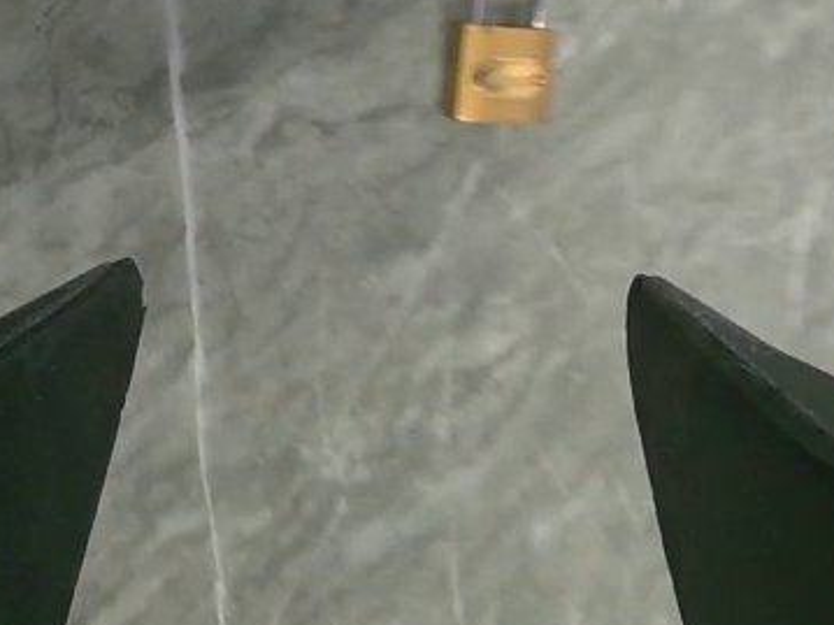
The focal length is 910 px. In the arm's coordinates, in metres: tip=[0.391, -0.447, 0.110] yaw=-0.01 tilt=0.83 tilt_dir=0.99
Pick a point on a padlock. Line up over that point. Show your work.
Padlock: pixel (502, 61)
Going straight down, the gripper lands at: (214, 186)
Offset right in the image ≈ 0.077 m
Offset up in the image ≈ 0.030 m
Image right, in the arm's axes = (cos(yaw), sin(yaw)) = (cos(-0.01), sin(-0.01)) = (1.000, -0.010)
Image up, in the arm's axes = (-sin(yaw), cos(yaw)) = (0.010, 1.000)
Move = offset right · image right + offset up · image up = 0.077 · (1.000, -0.010) + 0.030 · (0.010, 1.000) = (0.077, 0.029) m
Target = tip + move = (0.391, -0.447) + (0.077, 0.029) = (0.468, -0.418) m
Distance to move = √(0.077² + 0.029²) = 0.082 m
Lined up to begin with (within 0.02 m)? 0.082 ≥ 0.02, so no
